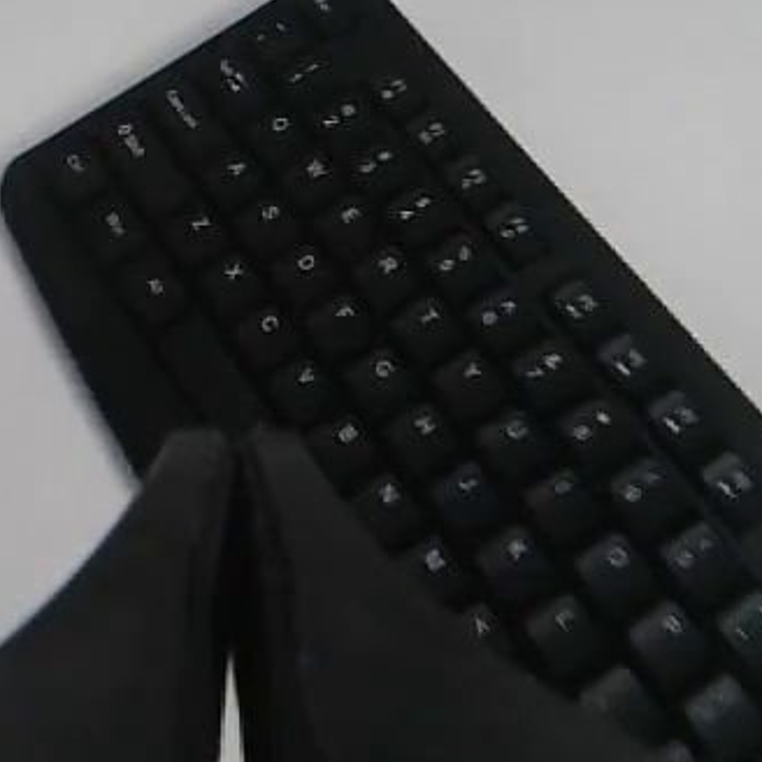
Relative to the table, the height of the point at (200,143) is 1 inch.
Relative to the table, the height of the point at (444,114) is 1 inch.
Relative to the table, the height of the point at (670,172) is 0 inches.
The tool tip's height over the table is 8 inches.
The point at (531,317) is 1 inch above the table.
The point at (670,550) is 1 inch above the table.
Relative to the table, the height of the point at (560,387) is 1 inch.
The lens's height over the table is 13 inches.
